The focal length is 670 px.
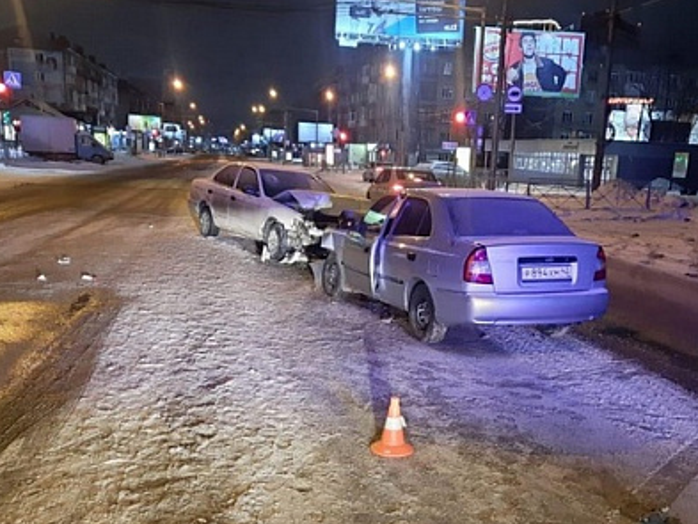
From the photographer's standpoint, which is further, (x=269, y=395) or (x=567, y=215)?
(x=567, y=215)

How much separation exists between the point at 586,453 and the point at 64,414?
357 cm

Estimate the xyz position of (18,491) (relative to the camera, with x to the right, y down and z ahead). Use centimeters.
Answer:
(-178, 124, 380)

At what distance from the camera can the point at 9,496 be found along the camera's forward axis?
3.75 m

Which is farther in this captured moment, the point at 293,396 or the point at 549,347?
the point at 549,347

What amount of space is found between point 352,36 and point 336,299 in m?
48.9

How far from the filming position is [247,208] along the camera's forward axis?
12.3 meters

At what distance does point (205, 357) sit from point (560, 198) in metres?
27.3

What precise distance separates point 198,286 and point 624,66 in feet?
240

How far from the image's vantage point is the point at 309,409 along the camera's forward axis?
4974 mm

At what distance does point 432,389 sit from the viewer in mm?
5456

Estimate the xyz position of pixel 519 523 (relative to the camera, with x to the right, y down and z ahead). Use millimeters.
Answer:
(895, 1371, 3454)

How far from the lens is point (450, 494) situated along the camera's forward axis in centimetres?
376

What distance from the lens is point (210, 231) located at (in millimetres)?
14084

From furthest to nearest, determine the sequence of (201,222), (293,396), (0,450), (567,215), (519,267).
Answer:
1. (567,215)
2. (201,222)
3. (519,267)
4. (293,396)
5. (0,450)

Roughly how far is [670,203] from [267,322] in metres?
26.3

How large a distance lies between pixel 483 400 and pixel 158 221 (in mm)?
13143

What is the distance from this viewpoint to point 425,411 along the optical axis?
16.4 feet

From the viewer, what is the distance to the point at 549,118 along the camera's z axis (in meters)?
73.2

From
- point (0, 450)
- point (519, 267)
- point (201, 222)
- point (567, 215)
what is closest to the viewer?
point (0, 450)

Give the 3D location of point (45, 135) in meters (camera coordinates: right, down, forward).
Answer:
(-22.46, -9.38, 52.26)

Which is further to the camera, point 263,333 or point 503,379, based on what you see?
point 263,333

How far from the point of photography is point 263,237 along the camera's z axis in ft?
38.7
